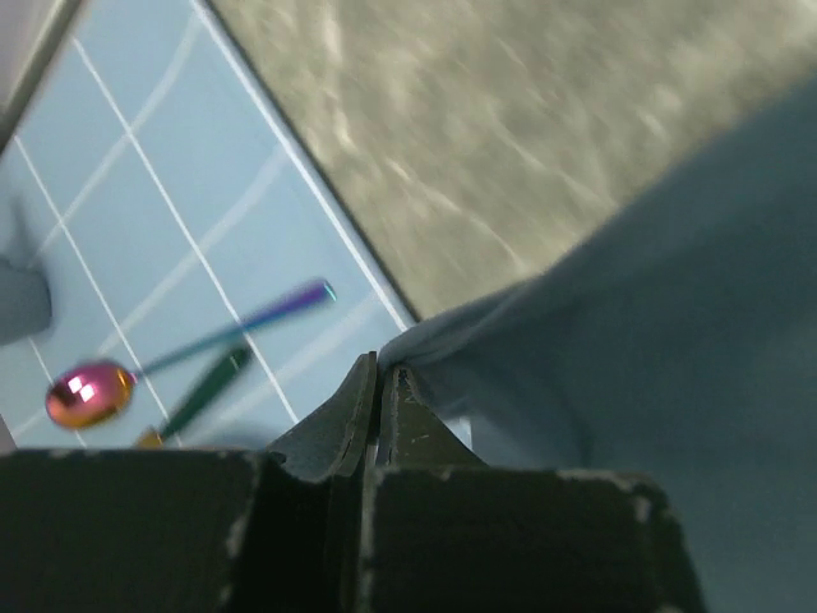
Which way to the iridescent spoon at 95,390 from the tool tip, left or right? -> left
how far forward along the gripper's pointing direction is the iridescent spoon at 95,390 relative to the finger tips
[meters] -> ~0.065 meters
